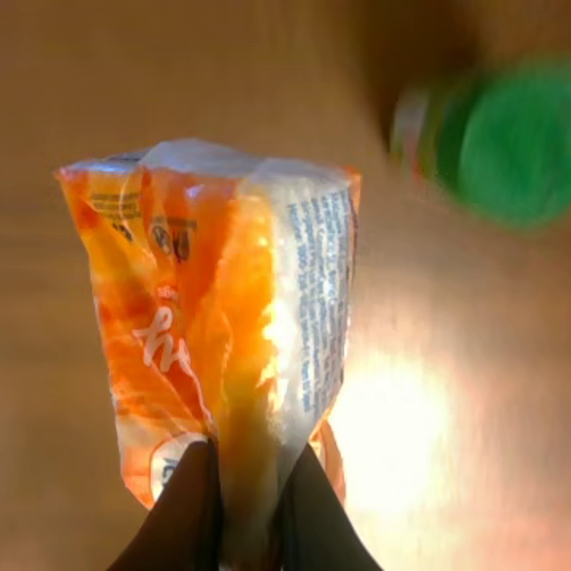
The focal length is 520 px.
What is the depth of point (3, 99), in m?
0.265
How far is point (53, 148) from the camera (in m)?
0.276
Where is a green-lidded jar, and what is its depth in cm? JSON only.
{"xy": [502, 134], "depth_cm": 21.1}
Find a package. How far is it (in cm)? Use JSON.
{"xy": [222, 327], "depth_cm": 7.4}
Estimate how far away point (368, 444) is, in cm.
36.3
